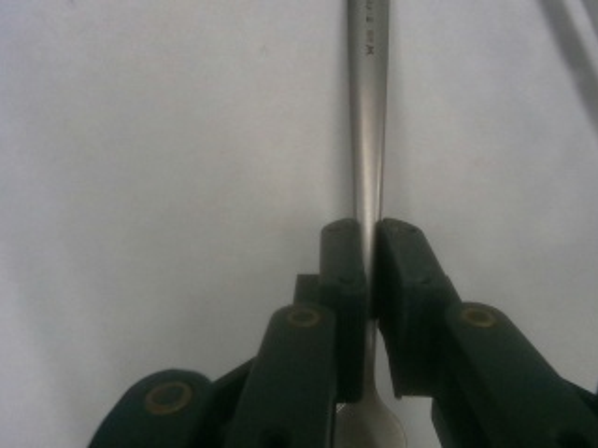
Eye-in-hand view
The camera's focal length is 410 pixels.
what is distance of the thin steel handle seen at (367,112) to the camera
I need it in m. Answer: It's roughly 0.11 meters from the lens.
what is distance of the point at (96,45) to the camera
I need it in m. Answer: It's roughly 0.13 meters from the lens.
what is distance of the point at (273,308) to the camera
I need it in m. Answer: It's roughly 0.12 meters from the lens.
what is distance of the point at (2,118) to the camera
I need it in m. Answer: It's roughly 0.13 meters from the lens.
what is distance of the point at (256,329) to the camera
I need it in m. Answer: It's roughly 0.12 meters from the lens.
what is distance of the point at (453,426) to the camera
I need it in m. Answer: It's roughly 0.06 meters from the lens.
